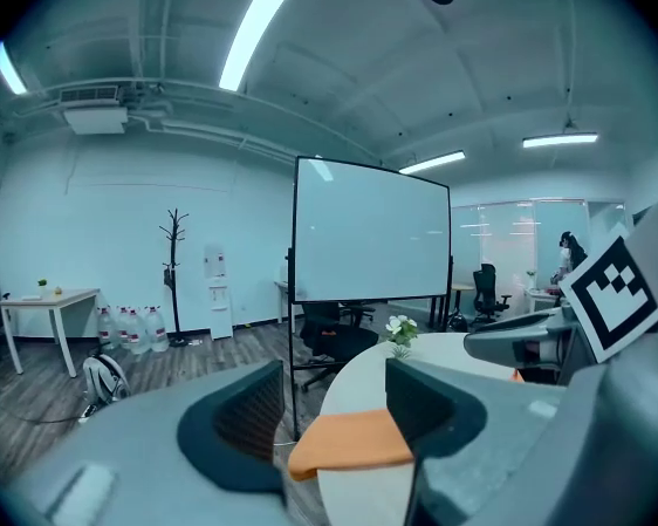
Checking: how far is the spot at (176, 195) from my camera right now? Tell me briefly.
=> The scene depth at the spot at (176, 195) is 6.3 ft.
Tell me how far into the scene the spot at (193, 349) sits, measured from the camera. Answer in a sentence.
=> The spot at (193, 349) appears at a camera distance of 5.5 ft.
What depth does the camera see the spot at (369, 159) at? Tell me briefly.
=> The depth of the spot at (369, 159) is 11.6 ft.
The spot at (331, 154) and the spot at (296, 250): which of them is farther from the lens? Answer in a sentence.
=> Between the spot at (296, 250) and the spot at (331, 154), the one that lies farther from the camera is the spot at (331, 154).
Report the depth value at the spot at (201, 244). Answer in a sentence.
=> In this image, the depth of the spot at (201, 244) is roughly 6.9 ft.
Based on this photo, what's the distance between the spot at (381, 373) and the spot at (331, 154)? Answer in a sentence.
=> A string stretched from the spot at (381, 373) to the spot at (331, 154) would measure 11.9 ft.
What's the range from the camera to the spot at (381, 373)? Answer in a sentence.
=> The range from the camera to the spot at (381, 373) is 1.5 ft.
